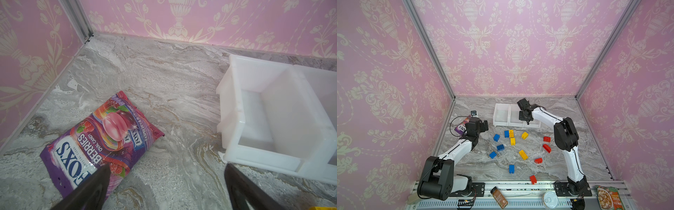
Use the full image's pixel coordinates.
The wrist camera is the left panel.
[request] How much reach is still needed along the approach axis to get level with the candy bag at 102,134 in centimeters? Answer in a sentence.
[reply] In the gripper's forward direction, the gap from the tips to the candy bag at 102,134 measures 8.4 centimetres.
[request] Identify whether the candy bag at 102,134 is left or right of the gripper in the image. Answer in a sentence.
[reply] To center on the candy bag at 102,134, the arm must translate left.
